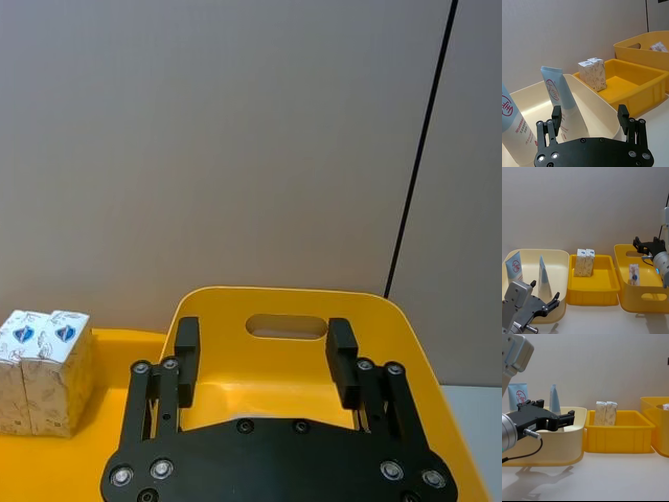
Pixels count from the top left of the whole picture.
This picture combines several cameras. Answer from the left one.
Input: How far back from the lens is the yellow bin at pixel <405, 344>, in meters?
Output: 0.357 meters
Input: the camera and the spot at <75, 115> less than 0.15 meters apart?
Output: no
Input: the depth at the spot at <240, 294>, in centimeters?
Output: 39.2 centimeters
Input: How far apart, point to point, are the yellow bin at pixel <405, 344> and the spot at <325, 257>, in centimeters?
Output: 10.1 centimeters
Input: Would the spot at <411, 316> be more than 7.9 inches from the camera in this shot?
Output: yes
